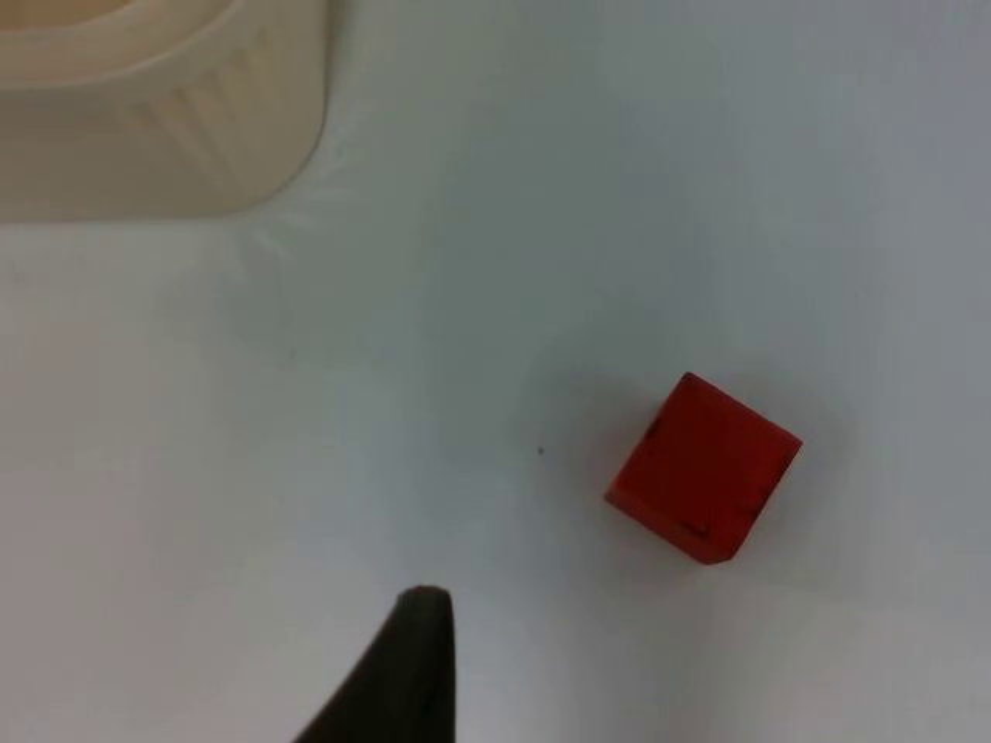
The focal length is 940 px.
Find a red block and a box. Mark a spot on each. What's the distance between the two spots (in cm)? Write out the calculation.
Red block: at (705, 465), depth ≈ 33.7 cm
Box: at (171, 109), depth ≈ 31.7 cm
Gap in the image plane ≈ 21.9 cm
Depth gap = 33.7 - 31.7 = 2.0 cm
Straight-line distance = sqrt(gap in the image plane^2 + depth gap^2) = sqrt(21.9^2 + 2.0^2) = 22.0 cm
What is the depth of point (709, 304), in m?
0.409
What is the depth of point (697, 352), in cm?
40.4
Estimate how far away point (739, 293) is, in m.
0.409
